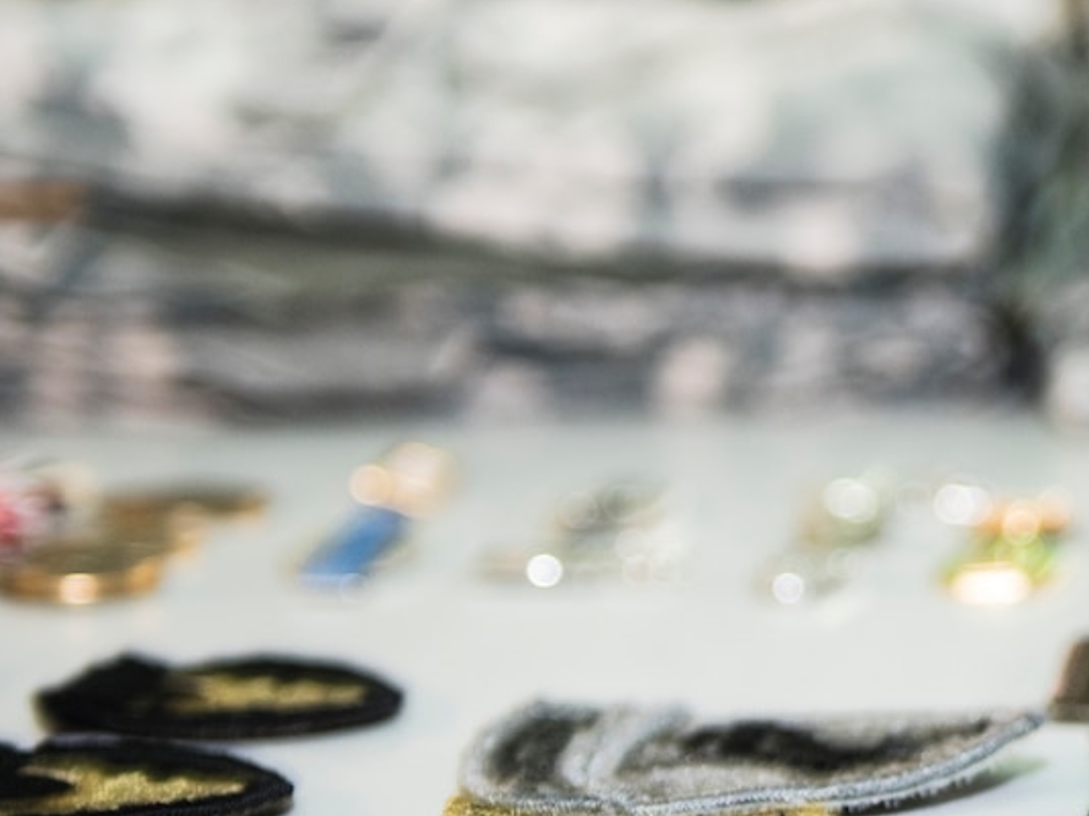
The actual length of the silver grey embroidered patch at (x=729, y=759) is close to eight centimetres.
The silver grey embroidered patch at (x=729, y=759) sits fifty-two centimetres from the camera.
